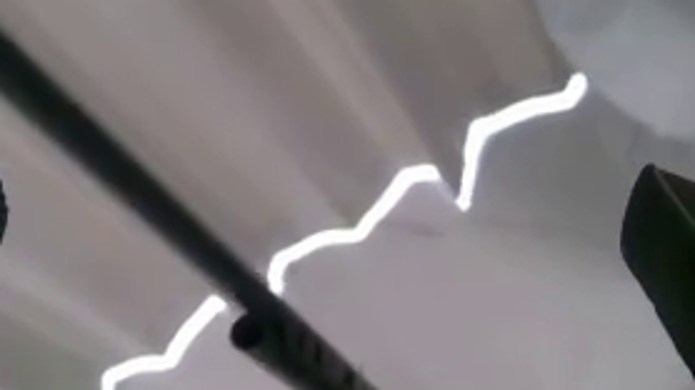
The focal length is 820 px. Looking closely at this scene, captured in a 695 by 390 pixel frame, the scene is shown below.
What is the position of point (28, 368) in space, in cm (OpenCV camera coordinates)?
(-55.8, 30.5, 136.2)

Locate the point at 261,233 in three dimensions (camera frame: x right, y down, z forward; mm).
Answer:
(-156, 69, 1436)

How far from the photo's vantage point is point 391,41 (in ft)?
3.97

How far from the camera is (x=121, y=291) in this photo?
4.453 ft

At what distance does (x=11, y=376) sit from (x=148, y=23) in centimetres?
68.4

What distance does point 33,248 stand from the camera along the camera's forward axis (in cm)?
121.4

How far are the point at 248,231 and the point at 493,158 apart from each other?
1.446 feet

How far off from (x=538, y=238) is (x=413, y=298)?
220mm

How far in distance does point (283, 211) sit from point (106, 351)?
1.383 ft

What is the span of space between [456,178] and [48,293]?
0.71 m

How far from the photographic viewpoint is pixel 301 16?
114.4 centimetres

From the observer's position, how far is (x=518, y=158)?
4.679 feet

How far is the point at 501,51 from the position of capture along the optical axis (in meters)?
1.32

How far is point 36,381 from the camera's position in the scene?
1381mm

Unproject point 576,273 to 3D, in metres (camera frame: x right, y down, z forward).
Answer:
(0.338, 0.120, 1.269)

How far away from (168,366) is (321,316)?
0.32m

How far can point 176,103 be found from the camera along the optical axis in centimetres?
117.4

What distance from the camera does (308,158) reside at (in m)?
1.34
